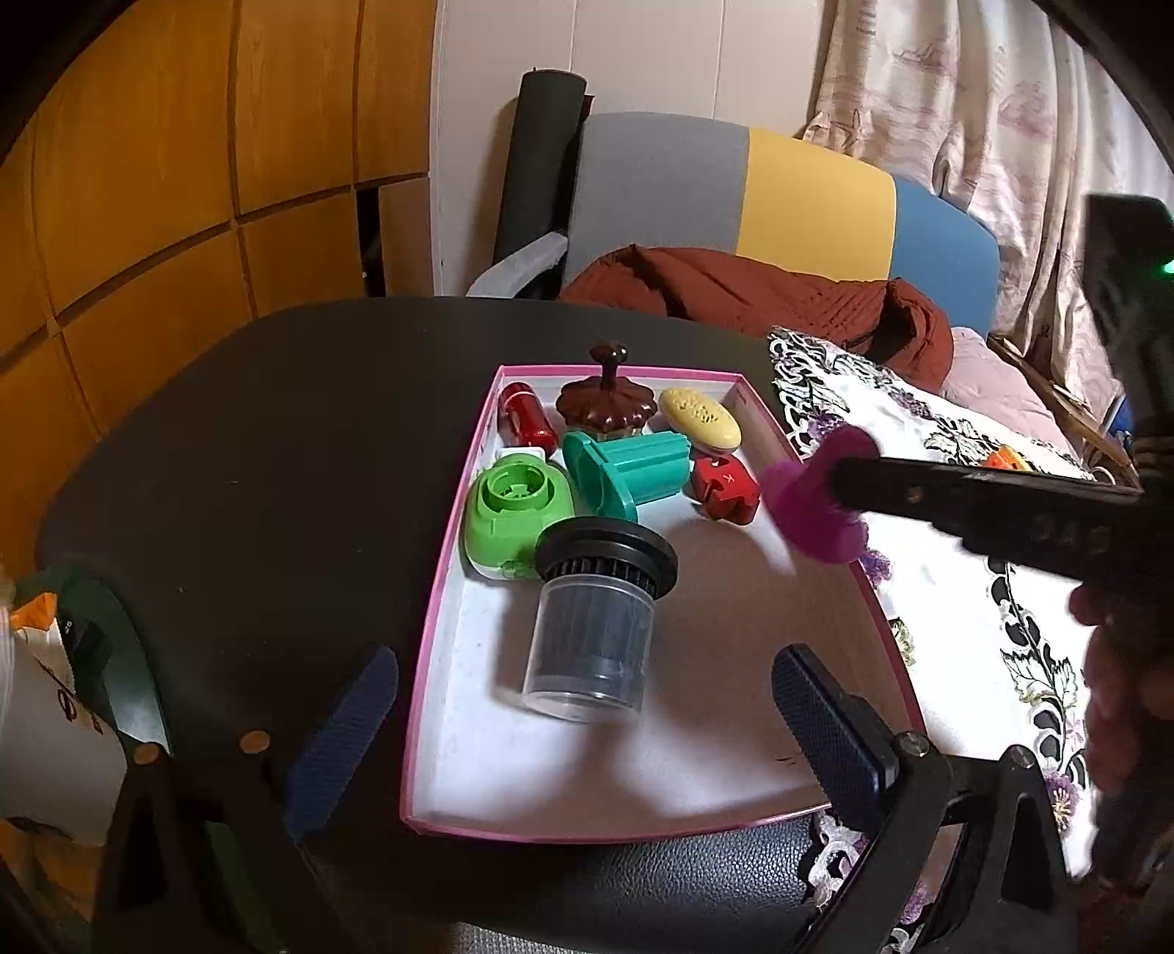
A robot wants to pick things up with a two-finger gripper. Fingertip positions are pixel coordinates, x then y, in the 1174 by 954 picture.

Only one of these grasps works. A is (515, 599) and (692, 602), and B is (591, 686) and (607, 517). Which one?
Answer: A

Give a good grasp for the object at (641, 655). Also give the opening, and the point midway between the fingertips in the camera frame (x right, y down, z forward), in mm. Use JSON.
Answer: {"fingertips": [[510, 621], [678, 644]], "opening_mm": 65, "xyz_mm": [4, 45, 165]}

